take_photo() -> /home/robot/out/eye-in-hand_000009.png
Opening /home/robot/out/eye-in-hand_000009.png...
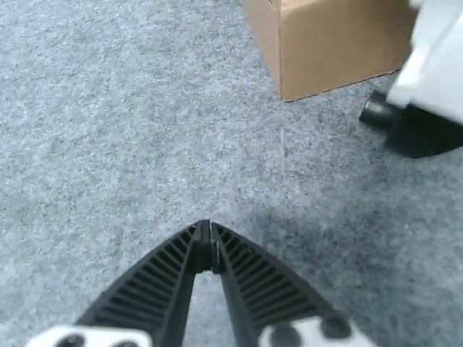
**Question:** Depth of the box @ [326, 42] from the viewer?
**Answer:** It's about 16.5 centimeters away.

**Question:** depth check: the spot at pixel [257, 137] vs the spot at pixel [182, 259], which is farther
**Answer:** The farther one is the spot at pixel [257, 137].

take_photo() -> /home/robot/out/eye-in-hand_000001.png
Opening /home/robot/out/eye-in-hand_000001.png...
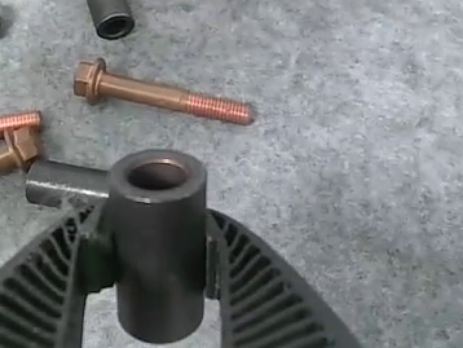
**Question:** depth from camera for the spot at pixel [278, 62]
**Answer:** Depth: 25.8 centimeters.

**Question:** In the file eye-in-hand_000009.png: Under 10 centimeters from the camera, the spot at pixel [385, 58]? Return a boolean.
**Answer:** False

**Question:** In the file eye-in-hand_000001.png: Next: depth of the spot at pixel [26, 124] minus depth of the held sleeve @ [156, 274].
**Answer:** Estimated 12.1 centimeters.

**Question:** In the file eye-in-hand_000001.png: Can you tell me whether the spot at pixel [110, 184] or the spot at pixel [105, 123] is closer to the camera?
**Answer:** The spot at pixel [110, 184] is nearer the lens.

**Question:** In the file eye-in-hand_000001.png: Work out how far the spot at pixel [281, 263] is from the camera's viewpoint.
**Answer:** I'd say 11.0 centimeters.

